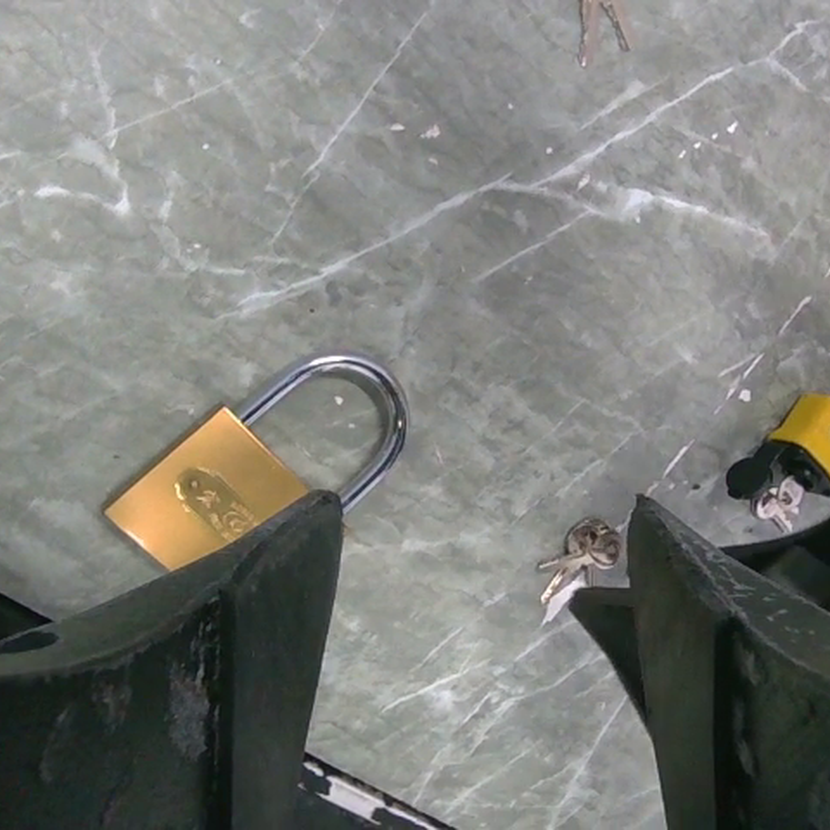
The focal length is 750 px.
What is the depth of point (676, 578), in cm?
10.3
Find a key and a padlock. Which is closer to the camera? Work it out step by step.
Key: pixel (590, 545), depth ~ 35.4 cm
Padlock: pixel (218, 485), depth ~ 24.7 cm
Compare the depths: 24.7 < 35.4
Closer: padlock
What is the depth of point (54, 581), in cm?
24.4
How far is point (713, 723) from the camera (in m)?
0.085
